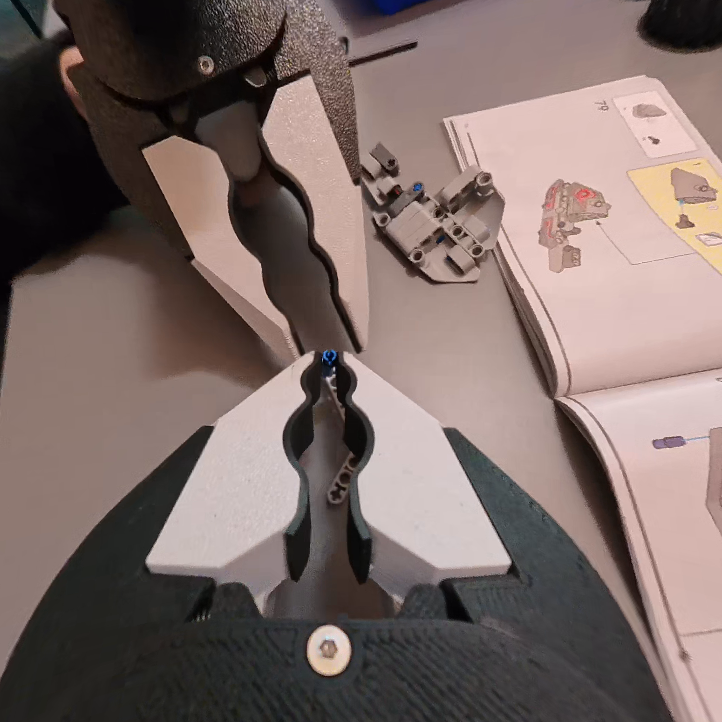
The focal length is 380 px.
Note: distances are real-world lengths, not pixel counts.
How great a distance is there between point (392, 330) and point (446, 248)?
0.06m

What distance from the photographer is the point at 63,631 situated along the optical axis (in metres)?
0.05

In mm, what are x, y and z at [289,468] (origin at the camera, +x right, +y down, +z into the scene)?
(-16, 24, 80)

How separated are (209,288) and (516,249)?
0.566ft

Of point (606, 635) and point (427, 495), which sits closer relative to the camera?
point (606, 635)

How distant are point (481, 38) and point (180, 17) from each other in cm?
25.4

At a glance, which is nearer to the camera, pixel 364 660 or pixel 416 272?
pixel 364 660

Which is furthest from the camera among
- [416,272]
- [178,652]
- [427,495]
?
[416,272]

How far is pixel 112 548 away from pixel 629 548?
0.549ft

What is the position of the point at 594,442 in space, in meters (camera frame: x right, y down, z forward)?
(0.090, 0.032, 0.154)

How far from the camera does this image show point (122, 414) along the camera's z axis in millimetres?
187

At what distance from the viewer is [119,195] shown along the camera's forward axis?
23.5 centimetres

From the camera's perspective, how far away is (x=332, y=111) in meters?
0.15

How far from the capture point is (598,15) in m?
0.30

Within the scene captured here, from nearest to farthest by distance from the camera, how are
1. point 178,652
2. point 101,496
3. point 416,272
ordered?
point 178,652 < point 101,496 < point 416,272

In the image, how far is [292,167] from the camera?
145 millimetres

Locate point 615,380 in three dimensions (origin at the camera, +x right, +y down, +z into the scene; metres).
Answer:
(0.110, 0.010, 0.175)

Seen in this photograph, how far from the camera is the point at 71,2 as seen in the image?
123 millimetres

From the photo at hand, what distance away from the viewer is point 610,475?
0.484 feet

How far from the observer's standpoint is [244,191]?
0.19m

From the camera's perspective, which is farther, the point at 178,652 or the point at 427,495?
the point at 427,495

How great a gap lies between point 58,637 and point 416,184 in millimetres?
229
